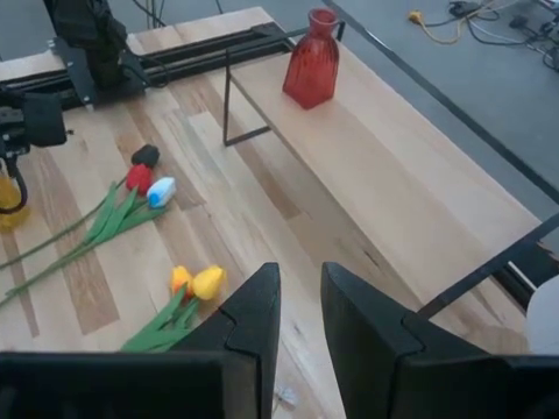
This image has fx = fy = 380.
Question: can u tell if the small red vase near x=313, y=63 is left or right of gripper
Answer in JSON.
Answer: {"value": "right"}

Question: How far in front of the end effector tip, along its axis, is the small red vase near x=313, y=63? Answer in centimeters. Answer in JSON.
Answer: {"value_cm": 40.1}

